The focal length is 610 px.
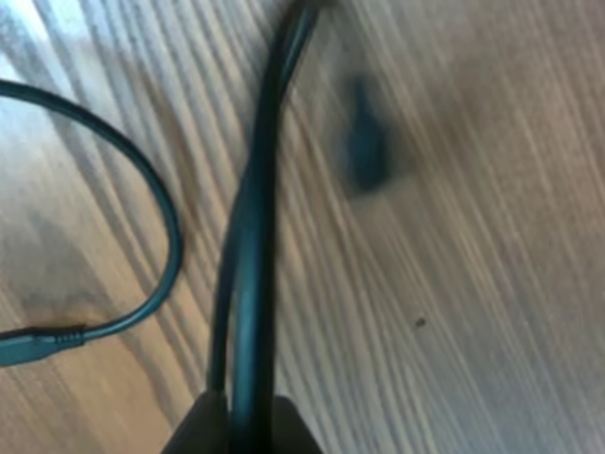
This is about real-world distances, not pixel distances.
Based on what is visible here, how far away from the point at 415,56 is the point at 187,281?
0.126 m

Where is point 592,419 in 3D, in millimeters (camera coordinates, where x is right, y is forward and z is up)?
(117, 257, -78)

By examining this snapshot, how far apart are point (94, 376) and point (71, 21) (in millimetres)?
158

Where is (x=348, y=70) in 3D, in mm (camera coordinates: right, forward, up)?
(16, 217, 56)

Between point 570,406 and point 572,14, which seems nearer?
point 572,14

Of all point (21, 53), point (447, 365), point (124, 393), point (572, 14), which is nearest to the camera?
point (572, 14)

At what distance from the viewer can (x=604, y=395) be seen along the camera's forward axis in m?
0.253

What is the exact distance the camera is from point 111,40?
8.66 inches

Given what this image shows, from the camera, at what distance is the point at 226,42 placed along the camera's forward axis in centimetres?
21.7

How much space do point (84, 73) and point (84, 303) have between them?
0.330 feet

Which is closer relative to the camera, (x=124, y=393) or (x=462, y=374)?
(x=462, y=374)

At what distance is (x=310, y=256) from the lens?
244mm

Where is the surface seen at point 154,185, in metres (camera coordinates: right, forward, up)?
(-0.059, 0.236, 0.016)

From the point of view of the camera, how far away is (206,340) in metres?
0.262

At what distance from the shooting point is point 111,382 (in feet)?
0.905

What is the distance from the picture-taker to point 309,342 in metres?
0.258

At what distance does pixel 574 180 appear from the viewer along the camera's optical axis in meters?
0.223

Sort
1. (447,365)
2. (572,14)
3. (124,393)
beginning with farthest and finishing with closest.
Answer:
(124,393), (447,365), (572,14)

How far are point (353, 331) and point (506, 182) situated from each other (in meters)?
0.084

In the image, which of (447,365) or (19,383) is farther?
(19,383)

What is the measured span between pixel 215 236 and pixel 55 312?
0.284 feet

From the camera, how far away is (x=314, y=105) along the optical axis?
0.222m

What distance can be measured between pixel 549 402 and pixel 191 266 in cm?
15.7
